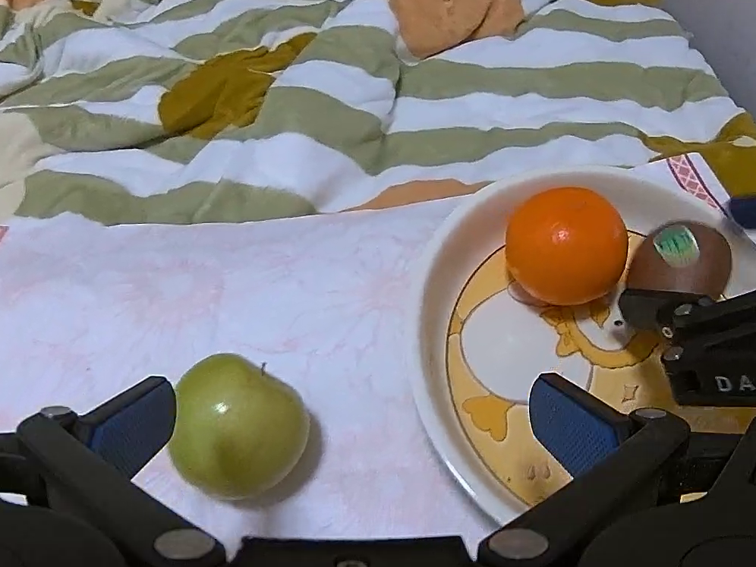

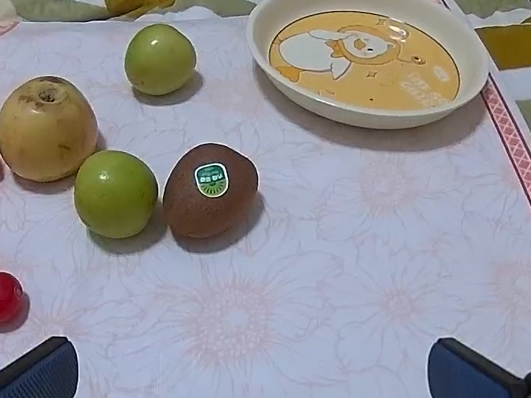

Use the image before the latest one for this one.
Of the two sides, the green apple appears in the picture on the left.
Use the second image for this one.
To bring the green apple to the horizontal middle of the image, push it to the right.
